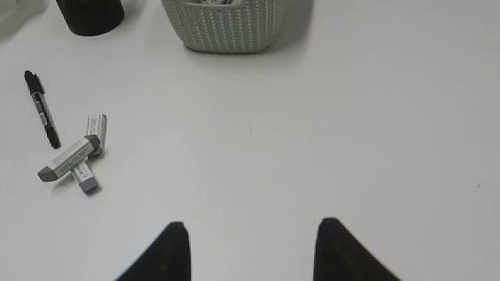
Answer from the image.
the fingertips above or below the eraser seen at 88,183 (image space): below
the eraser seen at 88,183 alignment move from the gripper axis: left: 6.0 inches / down: 4.5 inches
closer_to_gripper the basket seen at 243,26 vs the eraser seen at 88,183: the eraser
